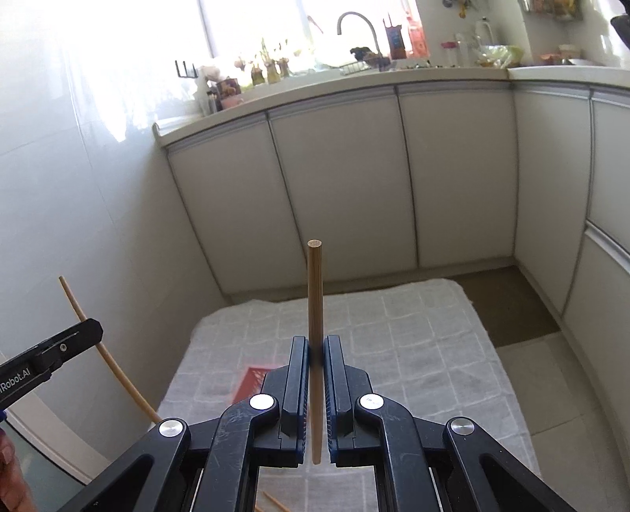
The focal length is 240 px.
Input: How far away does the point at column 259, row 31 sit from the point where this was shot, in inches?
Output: 41.1in
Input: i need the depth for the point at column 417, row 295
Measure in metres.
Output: 0.526m
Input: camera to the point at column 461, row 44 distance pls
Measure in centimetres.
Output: 92.5cm
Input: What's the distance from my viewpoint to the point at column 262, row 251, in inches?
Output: 39.1in
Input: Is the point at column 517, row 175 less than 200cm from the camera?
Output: Yes
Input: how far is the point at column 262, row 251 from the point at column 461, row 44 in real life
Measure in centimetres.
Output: 139.6cm
